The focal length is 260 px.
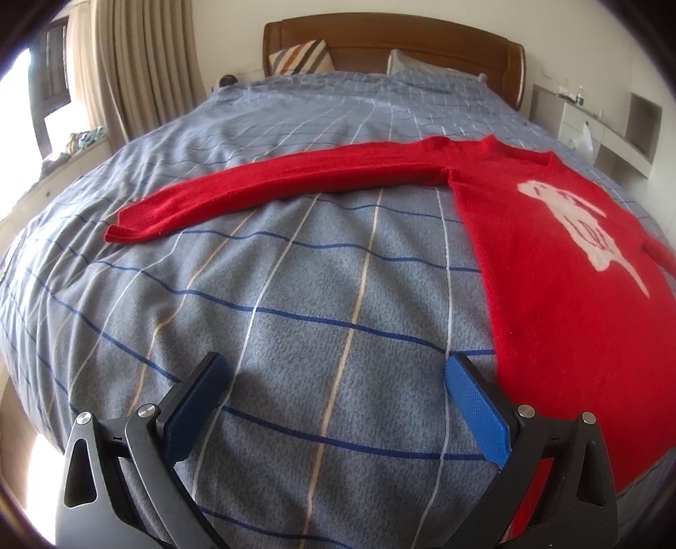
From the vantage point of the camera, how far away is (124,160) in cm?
38.5

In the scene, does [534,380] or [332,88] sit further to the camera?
[332,88]

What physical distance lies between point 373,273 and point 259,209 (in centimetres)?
10.5

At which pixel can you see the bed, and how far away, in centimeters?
[296,296], 12.9 centimeters

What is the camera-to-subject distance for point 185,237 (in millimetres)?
172

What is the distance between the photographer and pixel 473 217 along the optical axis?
166 millimetres

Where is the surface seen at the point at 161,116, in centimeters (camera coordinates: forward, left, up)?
(135.7, 131.6, 123.8)

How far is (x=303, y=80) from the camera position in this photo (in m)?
0.956

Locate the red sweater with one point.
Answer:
[571,296]

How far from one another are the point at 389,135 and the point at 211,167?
254mm

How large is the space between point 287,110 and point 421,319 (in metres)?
0.604

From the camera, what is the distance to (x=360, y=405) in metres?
0.093

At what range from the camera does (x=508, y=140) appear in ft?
1.278

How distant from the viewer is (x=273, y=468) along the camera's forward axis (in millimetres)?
79

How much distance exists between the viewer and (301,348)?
11.0 cm

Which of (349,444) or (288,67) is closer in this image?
(349,444)

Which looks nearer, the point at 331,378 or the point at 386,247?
the point at 331,378

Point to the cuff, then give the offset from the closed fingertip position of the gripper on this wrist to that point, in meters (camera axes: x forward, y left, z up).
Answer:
(127, 224), offset (0.062, 0.203, 0.089)

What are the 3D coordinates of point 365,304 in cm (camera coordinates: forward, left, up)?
(12.4, -1.5, -1.2)

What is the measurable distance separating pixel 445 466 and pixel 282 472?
6.3cm
